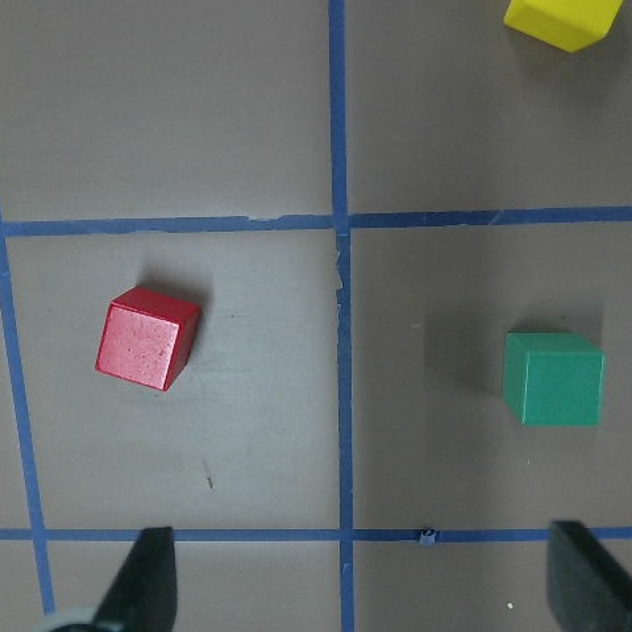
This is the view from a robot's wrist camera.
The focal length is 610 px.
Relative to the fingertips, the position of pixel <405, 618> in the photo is lower.
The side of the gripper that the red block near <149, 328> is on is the left.
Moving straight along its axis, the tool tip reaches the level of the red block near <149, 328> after 22.7 centimeters.
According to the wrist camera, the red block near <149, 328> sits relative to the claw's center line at 2.5 centimeters up.
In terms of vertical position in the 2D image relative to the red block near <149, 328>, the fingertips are further down.
